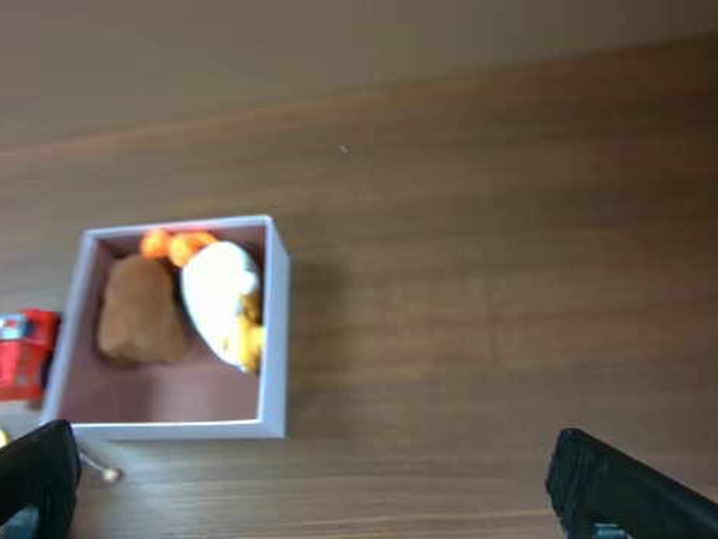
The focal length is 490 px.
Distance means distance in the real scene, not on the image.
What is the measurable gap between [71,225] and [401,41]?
468mm

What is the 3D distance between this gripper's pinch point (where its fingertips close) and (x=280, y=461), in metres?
0.38

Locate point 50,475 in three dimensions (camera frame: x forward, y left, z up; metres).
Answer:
(0.080, 0.054, -0.036)

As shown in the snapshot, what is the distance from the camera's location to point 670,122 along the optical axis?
58.2 centimetres

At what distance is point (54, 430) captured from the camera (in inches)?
3.23

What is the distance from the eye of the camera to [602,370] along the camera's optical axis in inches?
18.26

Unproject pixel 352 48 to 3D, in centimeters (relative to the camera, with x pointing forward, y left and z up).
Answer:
(59.3, 0.9, 27.0)

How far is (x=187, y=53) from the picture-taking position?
1.860 ft

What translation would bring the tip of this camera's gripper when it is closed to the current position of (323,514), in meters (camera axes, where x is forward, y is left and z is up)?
(0.328, 0.024, -0.180)

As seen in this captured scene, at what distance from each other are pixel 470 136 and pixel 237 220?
0.31 metres

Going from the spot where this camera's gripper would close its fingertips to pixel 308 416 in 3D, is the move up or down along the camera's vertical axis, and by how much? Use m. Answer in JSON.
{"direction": "down", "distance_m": 0.106}

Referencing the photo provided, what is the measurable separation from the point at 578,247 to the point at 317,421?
1.048 ft

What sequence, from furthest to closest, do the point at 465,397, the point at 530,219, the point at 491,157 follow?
the point at 491,157, the point at 530,219, the point at 465,397

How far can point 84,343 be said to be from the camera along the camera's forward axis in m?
0.44

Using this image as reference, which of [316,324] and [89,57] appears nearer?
[316,324]

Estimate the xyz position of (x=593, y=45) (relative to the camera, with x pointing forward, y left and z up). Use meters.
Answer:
(0.635, -0.296, 0.284)

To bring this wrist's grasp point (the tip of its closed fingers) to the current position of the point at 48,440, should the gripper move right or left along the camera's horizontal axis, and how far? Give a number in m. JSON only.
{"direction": "left", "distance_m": 0.046}

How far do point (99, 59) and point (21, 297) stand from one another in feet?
0.98

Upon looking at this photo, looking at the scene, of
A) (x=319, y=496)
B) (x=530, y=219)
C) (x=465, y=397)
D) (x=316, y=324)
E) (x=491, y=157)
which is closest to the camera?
(x=319, y=496)

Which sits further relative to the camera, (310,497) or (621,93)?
(621,93)

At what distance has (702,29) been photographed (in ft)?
2.08

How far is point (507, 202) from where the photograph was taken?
55.0cm

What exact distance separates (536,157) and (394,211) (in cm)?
17.7

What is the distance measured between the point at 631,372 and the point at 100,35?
25.95 inches

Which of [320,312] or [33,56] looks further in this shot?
[33,56]

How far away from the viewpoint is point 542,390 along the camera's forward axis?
0.46 m

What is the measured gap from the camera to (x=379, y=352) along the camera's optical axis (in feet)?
1.59
